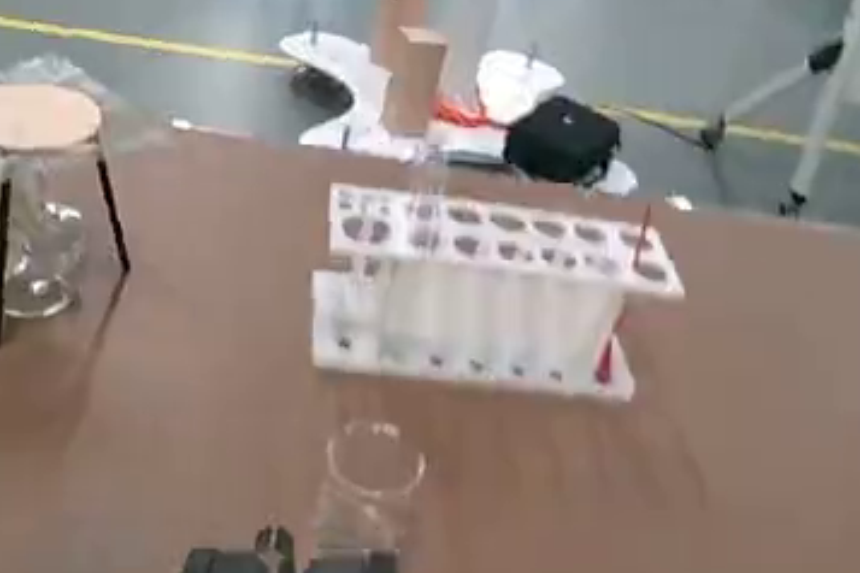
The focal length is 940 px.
would the test-tube rack at (x=456, y=287) be more than 0.2 m across
1: No 2: Yes
1
Work out how long the test-tube rack at (x=456, y=287) is.
1: 0.22 m 2: 0.15 m 3: 0.07 m 4: 0.10 m
1
